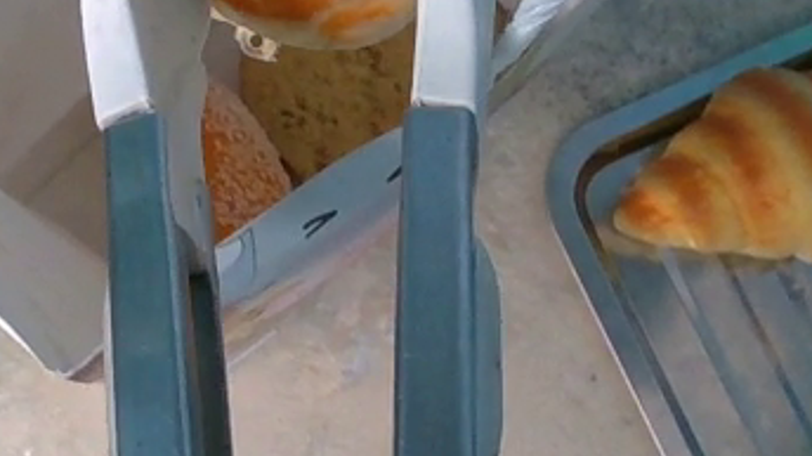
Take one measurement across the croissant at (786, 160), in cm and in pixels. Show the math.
Real size ≈ 7.7 cm
Endpoints: (786, 69), (786, 258)
Size in pixels = 258 - 69 = 189 px
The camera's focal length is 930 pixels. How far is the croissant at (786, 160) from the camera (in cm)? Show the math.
Depth = focal length * real size / size in pixels = 930 * 7.7 / 189 = 37.9 cm
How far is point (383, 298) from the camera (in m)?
0.397
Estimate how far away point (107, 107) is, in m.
0.097
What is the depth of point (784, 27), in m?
0.415
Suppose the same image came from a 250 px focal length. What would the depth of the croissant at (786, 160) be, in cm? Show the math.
Depth = focal length * real size / size in pixels = 250 * 7.7 / 189 = 10.2 cm
